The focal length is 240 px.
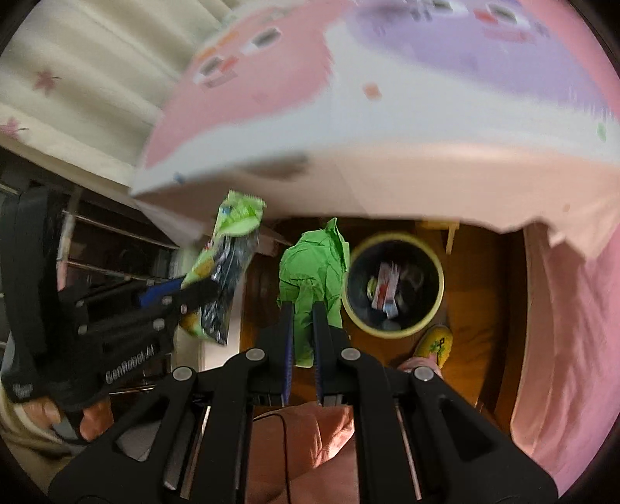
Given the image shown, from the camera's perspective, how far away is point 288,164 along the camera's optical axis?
20.3 cm

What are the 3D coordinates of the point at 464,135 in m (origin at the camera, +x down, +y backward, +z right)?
(-0.079, -0.127, 0.111)

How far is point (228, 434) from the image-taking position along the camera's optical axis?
1.65 inches

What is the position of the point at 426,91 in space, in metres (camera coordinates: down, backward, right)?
(-0.126, -0.144, 0.096)

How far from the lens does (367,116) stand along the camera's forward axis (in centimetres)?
16.2

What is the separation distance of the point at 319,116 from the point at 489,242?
2.411ft

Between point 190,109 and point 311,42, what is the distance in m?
0.206

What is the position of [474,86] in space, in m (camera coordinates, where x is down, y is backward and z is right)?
(-0.132, -0.124, 0.137)

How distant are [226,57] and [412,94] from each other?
341 mm

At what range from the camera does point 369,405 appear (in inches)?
2.07

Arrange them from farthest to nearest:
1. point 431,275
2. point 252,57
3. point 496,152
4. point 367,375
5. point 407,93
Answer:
point 431,275 → point 252,57 → point 407,93 → point 496,152 → point 367,375

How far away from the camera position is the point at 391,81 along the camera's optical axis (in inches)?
6.29

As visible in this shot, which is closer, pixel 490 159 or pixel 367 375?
pixel 367 375

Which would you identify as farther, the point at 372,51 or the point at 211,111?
the point at 211,111

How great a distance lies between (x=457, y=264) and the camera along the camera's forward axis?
650 mm

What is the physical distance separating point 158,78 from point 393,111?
0.610 metres

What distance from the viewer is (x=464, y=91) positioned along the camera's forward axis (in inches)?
5.04

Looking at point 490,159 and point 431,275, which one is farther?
point 431,275

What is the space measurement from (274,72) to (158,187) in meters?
0.214

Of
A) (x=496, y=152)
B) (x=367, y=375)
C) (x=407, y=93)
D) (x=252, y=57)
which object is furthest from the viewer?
(x=252, y=57)

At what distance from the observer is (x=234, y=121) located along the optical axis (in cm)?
23.1

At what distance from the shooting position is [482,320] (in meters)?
0.576

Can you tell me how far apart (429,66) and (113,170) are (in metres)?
0.559
